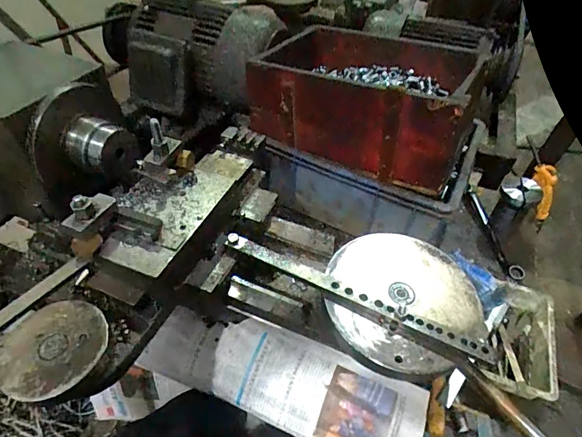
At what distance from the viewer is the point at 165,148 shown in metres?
0.487

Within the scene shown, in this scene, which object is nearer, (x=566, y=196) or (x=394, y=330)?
(x=394, y=330)

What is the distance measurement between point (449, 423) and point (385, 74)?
0.579 metres

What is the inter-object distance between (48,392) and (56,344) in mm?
46

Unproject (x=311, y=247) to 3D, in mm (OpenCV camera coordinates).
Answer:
(30, 42, 547)

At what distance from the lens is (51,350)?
37.0cm

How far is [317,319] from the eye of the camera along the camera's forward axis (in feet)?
1.550

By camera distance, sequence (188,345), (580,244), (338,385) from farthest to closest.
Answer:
(580,244), (188,345), (338,385)

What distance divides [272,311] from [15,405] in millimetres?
1052

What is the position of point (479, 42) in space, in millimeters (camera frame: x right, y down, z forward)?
(414, -387, 839)

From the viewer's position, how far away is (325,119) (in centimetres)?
66.2

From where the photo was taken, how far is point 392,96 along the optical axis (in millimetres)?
527

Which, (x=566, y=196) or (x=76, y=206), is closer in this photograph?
(x=76, y=206)

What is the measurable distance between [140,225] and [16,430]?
1058 mm

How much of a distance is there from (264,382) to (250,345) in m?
0.051

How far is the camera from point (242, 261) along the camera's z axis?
1.570 feet

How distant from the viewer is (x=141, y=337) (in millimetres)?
420

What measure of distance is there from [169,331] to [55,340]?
7.64 inches

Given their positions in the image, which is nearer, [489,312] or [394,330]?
[394,330]

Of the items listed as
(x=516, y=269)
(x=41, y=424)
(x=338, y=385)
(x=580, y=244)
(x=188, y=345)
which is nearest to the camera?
(x=338, y=385)

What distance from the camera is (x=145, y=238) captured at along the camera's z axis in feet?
1.411

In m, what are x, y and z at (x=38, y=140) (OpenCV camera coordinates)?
(-0.319, -0.099, 0.483)

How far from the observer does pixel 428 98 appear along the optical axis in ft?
1.690
